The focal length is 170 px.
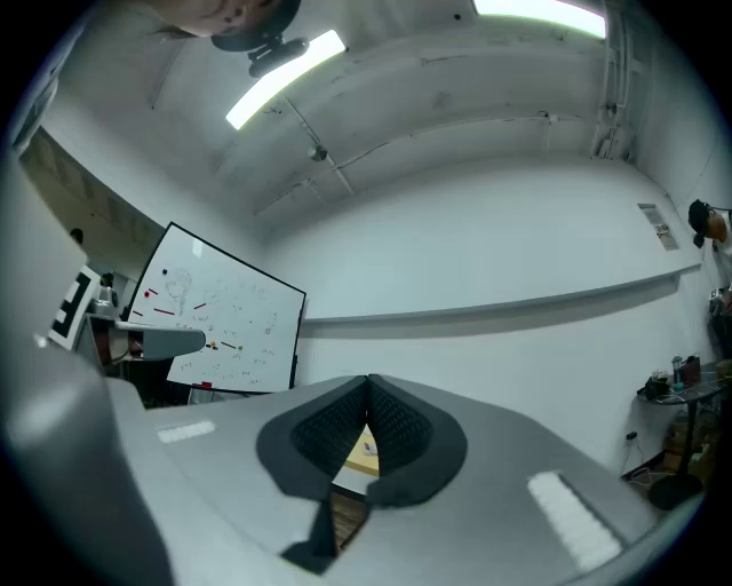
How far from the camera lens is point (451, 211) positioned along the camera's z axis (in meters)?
1.266

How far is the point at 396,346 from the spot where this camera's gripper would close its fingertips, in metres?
1.165

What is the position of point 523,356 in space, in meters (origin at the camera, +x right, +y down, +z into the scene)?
(0.943, 0.408, 0.802)

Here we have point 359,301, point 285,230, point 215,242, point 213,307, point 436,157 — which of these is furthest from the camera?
point 285,230

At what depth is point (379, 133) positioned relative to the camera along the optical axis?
1428 millimetres

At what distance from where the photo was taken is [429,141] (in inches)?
51.10

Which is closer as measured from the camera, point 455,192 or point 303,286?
point 455,192

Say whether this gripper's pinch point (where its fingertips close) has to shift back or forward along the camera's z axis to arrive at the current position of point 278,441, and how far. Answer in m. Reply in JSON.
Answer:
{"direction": "back", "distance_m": 0.063}

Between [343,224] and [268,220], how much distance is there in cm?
153.1

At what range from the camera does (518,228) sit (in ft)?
3.159

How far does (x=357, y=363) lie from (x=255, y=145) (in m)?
2.643

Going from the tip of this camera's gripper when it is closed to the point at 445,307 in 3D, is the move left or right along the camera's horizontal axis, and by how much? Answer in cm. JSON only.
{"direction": "right", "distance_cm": 48.3}

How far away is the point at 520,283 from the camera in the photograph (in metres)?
0.845

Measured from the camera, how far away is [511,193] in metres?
1.075

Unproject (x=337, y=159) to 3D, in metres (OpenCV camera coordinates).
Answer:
(-0.337, -1.440, 1.631)

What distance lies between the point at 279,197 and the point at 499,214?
247.8cm

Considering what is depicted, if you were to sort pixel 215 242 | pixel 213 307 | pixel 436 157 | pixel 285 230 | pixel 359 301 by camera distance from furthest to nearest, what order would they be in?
pixel 285 230 > pixel 215 242 > pixel 436 157 > pixel 359 301 > pixel 213 307

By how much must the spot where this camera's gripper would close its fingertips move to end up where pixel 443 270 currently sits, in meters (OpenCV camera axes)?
(0.513, -0.182, 1.002)

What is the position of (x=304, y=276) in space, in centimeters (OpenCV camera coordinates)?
(-65.8, -13.7, 172.0)

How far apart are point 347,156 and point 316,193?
1.857 ft

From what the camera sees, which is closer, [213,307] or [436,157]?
[213,307]

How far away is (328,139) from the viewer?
1.509 m

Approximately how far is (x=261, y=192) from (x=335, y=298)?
2.165 m

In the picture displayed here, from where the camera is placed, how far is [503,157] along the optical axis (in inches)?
48.77

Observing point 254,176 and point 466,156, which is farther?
point 254,176

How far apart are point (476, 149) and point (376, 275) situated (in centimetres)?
163.9

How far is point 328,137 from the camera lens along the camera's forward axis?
149.7 cm
